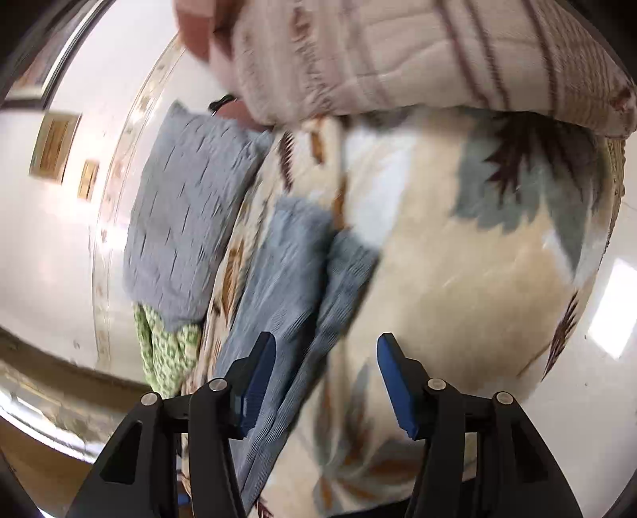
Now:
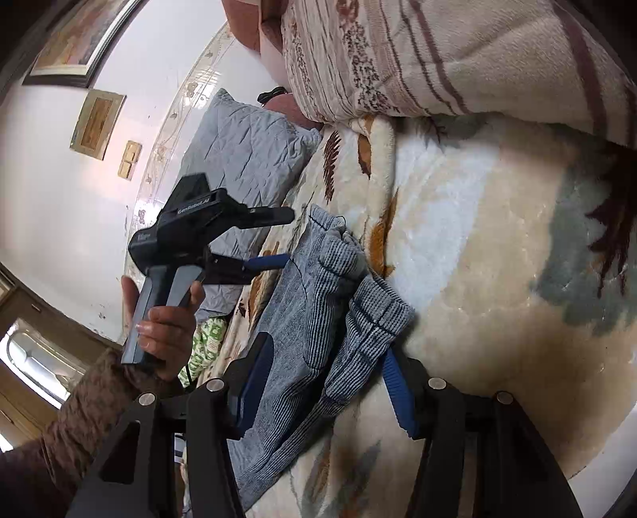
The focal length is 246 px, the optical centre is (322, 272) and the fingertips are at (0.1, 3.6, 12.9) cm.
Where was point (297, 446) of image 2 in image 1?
[301, 389]
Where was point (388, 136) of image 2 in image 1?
[336, 130]
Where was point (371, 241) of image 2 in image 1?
[332, 210]
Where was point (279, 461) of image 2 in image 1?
[286, 410]
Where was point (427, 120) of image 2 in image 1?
[366, 116]
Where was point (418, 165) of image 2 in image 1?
[362, 150]
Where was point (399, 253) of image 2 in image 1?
[356, 214]
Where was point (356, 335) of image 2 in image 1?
[337, 275]
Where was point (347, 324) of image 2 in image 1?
[327, 266]
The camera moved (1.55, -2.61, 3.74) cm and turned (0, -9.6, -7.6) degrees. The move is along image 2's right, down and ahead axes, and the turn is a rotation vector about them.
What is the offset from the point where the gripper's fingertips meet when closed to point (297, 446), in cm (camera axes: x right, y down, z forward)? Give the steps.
In image 1: (301, 389)
Lens distortion: too large to triangulate
Depth: about 13.3 cm
Right of the camera: about -1.6 cm
Down from the camera: about 11.6 cm
From the fingertips = (right, down, depth) - fingertips = (-1.6, 11.6, 13.3) - (0.1, 3.6, 12.9) = (-1.7, 8.0, 0.4) cm
Would closing now pinch that exact spot? no
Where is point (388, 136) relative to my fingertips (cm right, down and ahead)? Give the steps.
In image 1: (336, 130)
Lens distortion: too large to triangulate
Depth: about 16.4 cm
Right of the camera: about 5.1 cm
Down from the camera: about -10.5 cm
From the fingertips = (right, down, depth) - fingertips = (5.1, -10.5, 16.4) - (0.1, 3.6, 12.9) = (5.0, -14.1, 3.5) cm
Would closing now pinch that exact spot? no
